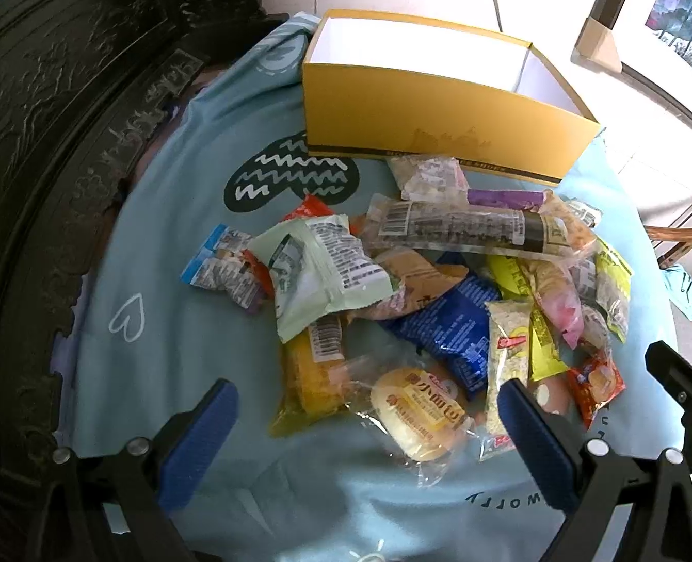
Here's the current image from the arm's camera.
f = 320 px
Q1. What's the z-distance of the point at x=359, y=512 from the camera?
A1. The camera is 18.8 centimetres from the point at x=359, y=512.

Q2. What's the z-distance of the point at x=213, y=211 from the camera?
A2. The camera is 31.2 centimetres from the point at x=213, y=211.

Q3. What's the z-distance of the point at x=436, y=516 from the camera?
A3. The camera is 18.6 centimetres from the point at x=436, y=516.

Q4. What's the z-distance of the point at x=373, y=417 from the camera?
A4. The camera is 18.8 centimetres from the point at x=373, y=417.

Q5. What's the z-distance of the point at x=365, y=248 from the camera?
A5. The camera is 24.7 centimetres from the point at x=365, y=248.

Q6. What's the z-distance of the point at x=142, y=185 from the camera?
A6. The camera is 30.1 centimetres from the point at x=142, y=185.

